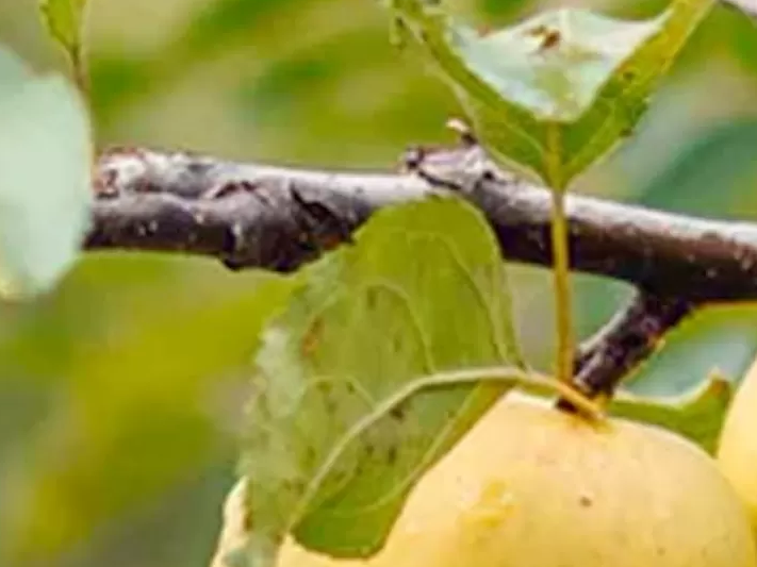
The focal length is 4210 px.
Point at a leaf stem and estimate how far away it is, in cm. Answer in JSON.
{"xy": [561, 288], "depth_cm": 53.9}
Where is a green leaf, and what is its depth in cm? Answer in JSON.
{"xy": [372, 381], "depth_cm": 50.4}
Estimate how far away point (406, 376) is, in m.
0.509
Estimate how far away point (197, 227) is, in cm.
52.3
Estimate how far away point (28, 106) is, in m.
0.485
